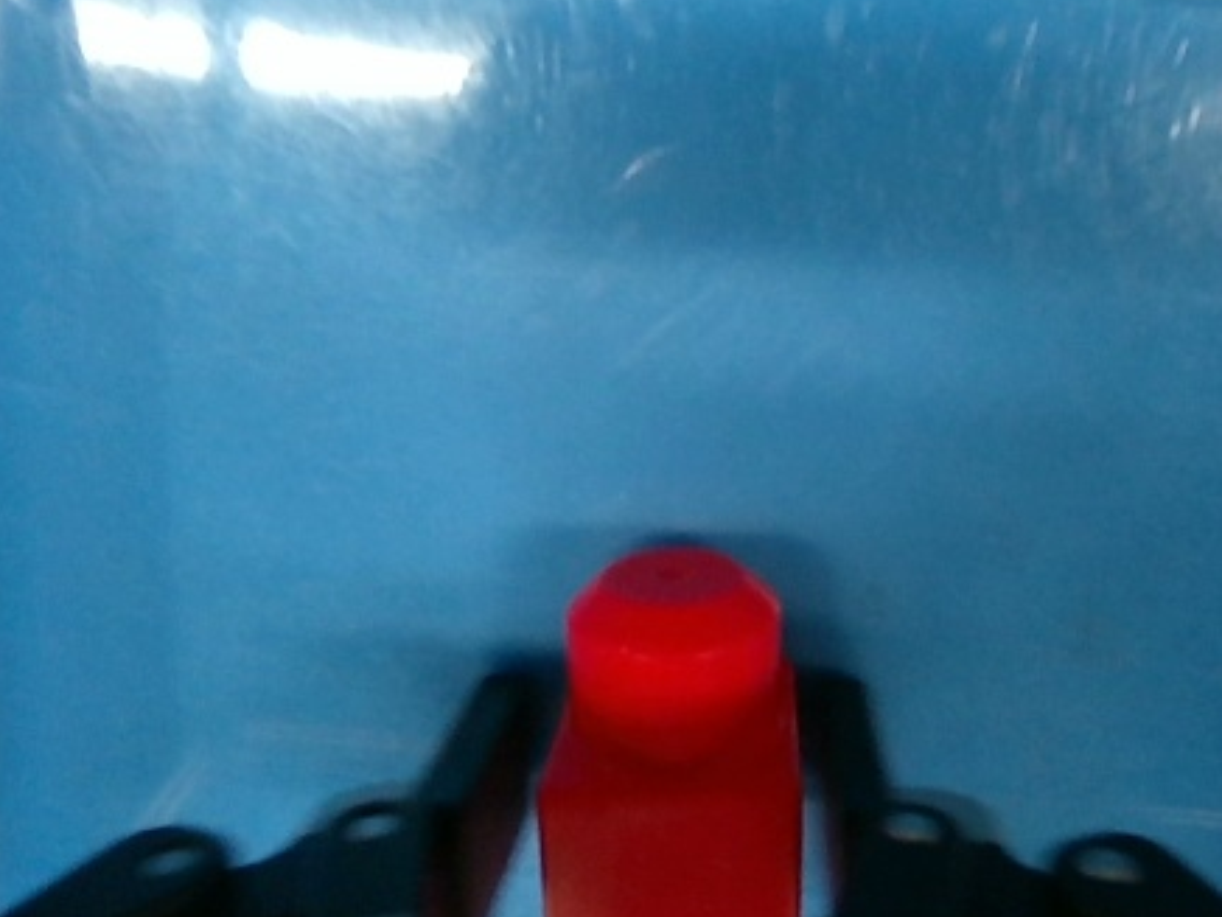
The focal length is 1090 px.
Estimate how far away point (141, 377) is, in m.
0.145
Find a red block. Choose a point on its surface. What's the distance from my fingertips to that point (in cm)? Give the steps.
Where the fingertips would meet: at (672, 781), depth ~ 16.4 cm
Red block: at (671, 795), depth ~ 12.6 cm
Forward = object depth - fingertip depth = 12.6 - 16.4 = -3.8 cm
Right of the fingertips ~ 0.2 cm
Down from the fingertips ~ -1.3 cm
Distance = sqrt(forward**2 + right**2 + down**2) = sqrt((-3.8)**2 + 0.2**2 + (-1.3)**2) = 4.0 cm
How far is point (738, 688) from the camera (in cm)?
12.9
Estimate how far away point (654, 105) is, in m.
0.136
